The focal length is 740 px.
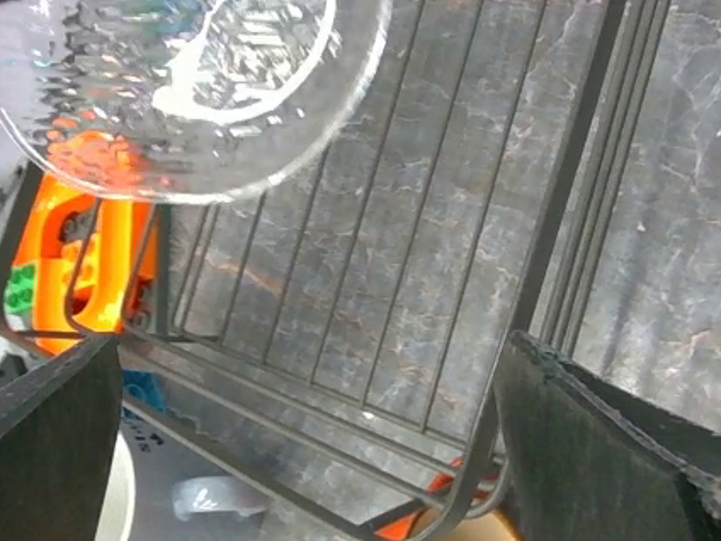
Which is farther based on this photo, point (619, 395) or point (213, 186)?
point (213, 186)

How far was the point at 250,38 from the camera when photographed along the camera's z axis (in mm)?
193

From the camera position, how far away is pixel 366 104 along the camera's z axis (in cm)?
36.9

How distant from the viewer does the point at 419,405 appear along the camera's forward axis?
31.2cm

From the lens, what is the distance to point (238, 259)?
39.6cm

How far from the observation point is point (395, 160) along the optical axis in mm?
349

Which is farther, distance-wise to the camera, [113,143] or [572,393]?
[113,143]

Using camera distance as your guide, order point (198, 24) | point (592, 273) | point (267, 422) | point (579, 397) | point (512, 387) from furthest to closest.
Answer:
point (267, 422)
point (592, 273)
point (198, 24)
point (512, 387)
point (579, 397)

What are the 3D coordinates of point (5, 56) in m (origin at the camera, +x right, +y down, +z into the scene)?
(-0.112, -0.067, 0.223)

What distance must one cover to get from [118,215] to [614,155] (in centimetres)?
27.7

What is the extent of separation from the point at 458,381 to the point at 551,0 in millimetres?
168

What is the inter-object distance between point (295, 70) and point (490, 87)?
0.164m

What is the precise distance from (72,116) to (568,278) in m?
0.185

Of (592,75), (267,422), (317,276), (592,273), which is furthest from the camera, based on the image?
(317,276)

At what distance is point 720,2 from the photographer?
27.8cm

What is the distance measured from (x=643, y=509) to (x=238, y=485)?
0.223m

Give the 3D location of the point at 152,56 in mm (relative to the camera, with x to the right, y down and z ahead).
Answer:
(-61, -62, 210)

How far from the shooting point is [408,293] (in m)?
0.328

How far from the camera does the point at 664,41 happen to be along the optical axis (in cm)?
28.7

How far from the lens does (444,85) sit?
34.2cm

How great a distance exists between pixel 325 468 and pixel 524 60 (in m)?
0.199

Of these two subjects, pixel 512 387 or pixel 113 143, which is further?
pixel 113 143

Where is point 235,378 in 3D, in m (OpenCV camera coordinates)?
(-0.062, 0.053, 0.362)
